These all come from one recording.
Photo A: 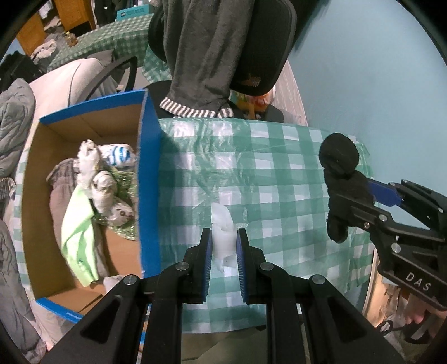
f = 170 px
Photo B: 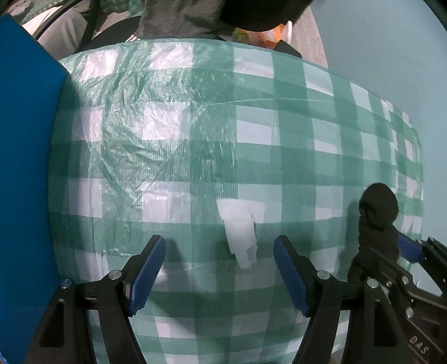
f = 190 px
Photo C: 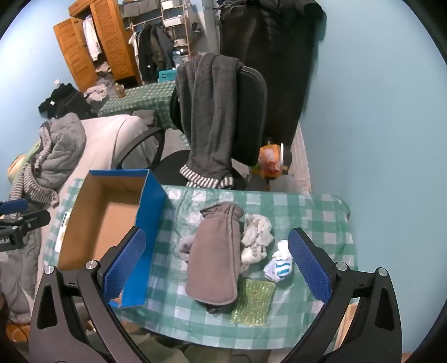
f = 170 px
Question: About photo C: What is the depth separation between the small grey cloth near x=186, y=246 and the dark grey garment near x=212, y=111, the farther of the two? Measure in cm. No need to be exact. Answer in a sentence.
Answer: How much farther the dark grey garment near x=212, y=111 is than the small grey cloth near x=186, y=246 from the camera: 28 centimeters.

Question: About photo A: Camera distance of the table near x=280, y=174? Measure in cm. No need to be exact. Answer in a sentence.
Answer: The camera sees the table near x=280, y=174 at a depth of 30 centimeters.

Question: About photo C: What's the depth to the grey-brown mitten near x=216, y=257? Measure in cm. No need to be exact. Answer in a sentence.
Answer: The camera sees the grey-brown mitten near x=216, y=257 at a depth of 30 centimeters.

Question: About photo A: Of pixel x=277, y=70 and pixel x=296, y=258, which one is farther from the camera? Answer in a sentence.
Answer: Of the pair pixel x=296, y=258 and pixel x=277, y=70, the one farther out is pixel x=277, y=70.

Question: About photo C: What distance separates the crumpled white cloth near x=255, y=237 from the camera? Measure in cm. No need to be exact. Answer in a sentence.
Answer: The crumpled white cloth near x=255, y=237 sits 34 centimeters from the camera.

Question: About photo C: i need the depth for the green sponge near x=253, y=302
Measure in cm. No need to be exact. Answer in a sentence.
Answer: The distance between the lens and the green sponge near x=253, y=302 is 29 centimeters.

